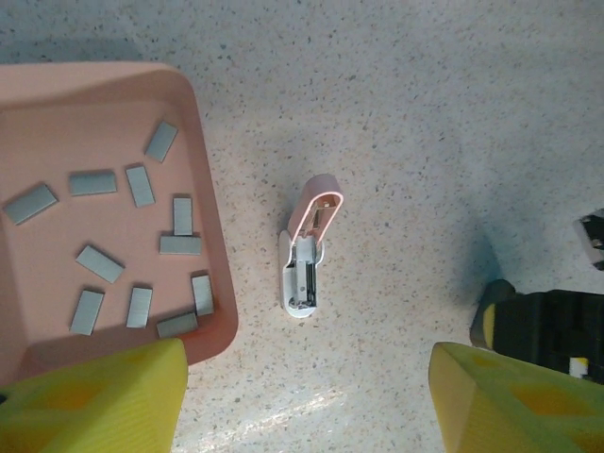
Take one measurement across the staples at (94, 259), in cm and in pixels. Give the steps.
Actual size: about 2.8 cm
Edges: (81, 251), (118, 276)
Size in pixels = sqrt((118 - 81)^2 + (276 - 251)^2) = 45 px
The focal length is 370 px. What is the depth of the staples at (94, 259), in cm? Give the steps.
Depth = focal length * actual size / size in pixels = 370 * 2.8 / 45 = 23.0 cm
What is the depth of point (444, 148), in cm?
34.1
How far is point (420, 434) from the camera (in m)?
0.32
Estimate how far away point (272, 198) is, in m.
0.28
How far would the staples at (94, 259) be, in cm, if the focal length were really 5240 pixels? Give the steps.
Depth = focal length * actual size / size in pixels = 5240 * 2.8 / 45 = 326.0 cm
